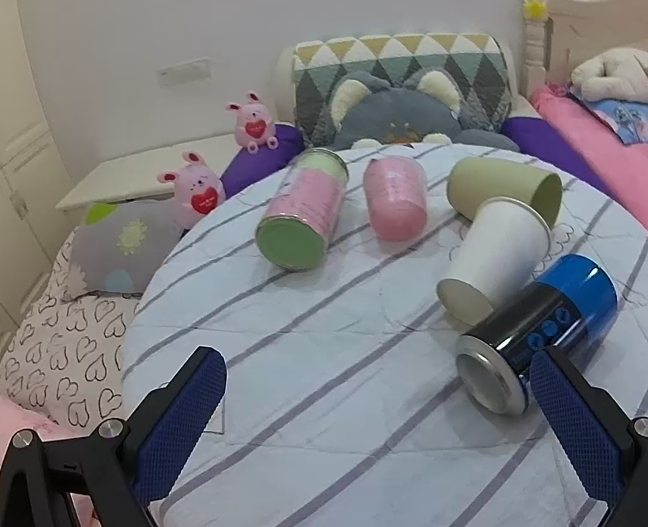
The difference in camera distance, the surface at <200, 282> minus the surface at <332, 362>, is 3.6 in.
The camera sees the surface at <356, 404> at a depth of 9.1 in.
The distance between the lens and the surface at <593, 224> is 12.2 in.
The photo places the surface at <487, 498> at a depth of 6.5 in.
